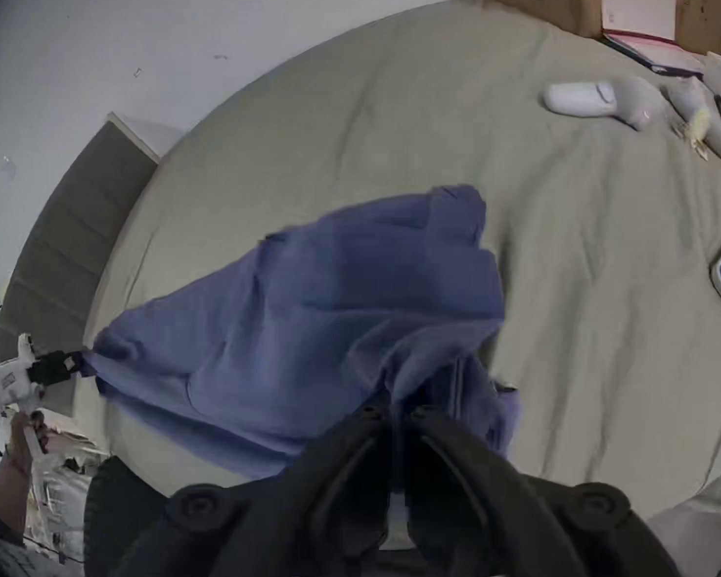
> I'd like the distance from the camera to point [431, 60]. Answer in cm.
32.7
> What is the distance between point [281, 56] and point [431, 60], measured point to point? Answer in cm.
75.9
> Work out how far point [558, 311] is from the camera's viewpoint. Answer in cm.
14.0
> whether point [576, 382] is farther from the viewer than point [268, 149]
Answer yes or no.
No.
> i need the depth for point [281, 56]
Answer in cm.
75.5
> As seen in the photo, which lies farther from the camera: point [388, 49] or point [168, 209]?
point [168, 209]
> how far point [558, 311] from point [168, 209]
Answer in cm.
71.3
